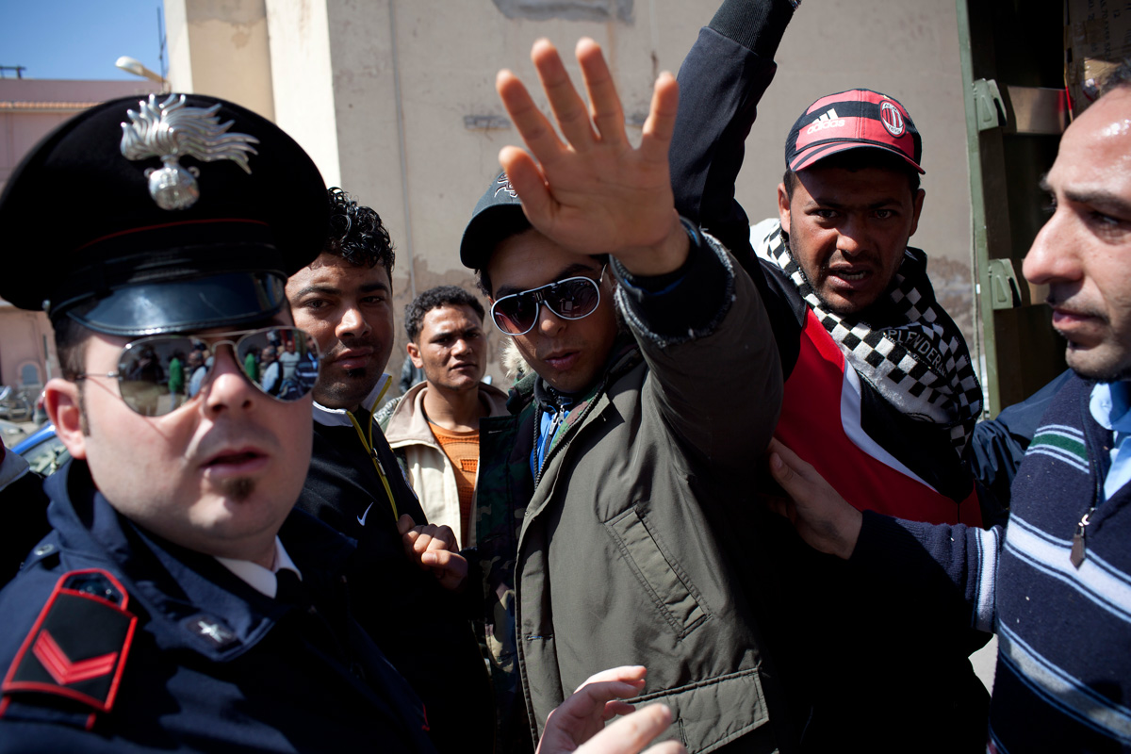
To grasp the silver flame emblem on cap seen at <180, 141>, what opening width is needed (cm)? Round it.

approx. 9 centimeters

What distance is the silver flame emblem on cap seen at <180, 141> from the camera at (cm)? Round it.

approx. 61 centimeters

Tell me the actual length of the dark sunglasses seen at <247, 351>. Measure in cm. Round it.

approx. 15 centimeters

how far away is the dark sunglasses seen at <247, 351> from the camera in this shot
Measure in cm. Round it.

approx. 60 centimeters

How much distance lies between the silver flame emblem on cap seen at <180, 141> and the dark sunglasses seen at <247, 351>, point to point (cm)? Round it.

approx. 14 centimeters

